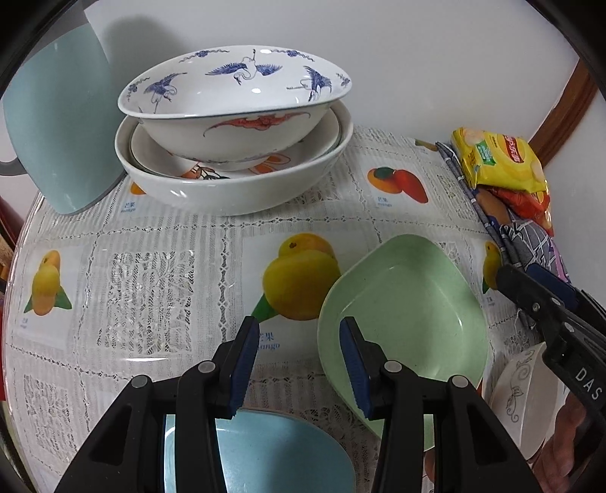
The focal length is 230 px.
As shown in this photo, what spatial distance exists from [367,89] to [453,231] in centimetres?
21.7

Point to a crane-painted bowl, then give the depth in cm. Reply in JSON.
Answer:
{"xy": [235, 98], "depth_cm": 19.0}

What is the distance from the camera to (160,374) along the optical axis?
0.389 feet

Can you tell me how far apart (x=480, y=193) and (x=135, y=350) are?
443mm

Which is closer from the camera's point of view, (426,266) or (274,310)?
(274,310)

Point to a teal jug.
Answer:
(57,125)

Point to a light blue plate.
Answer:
(266,451)

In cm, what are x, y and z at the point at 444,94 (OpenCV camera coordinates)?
(22.7, -26.5, 23.9)

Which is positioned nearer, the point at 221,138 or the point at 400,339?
the point at 221,138

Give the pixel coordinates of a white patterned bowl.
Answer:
[523,391]

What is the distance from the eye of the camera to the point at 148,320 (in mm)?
132

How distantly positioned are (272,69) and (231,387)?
26.4 centimetres

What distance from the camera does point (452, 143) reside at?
0.289 meters

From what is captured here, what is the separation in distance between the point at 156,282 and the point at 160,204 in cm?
7.4

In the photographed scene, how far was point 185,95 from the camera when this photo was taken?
163mm

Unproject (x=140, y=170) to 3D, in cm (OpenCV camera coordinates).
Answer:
(-10.0, -5.9, 11.4)

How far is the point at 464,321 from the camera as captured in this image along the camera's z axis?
162 millimetres

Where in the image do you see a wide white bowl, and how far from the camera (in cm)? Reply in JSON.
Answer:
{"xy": [228, 189], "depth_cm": 11.7}

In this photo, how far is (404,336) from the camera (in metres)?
0.158

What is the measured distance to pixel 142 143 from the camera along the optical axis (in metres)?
0.129

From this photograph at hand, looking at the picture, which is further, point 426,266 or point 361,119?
point 361,119

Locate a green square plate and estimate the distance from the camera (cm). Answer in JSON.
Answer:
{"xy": [408, 303], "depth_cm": 16.6}

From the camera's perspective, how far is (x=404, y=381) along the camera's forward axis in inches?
2.63
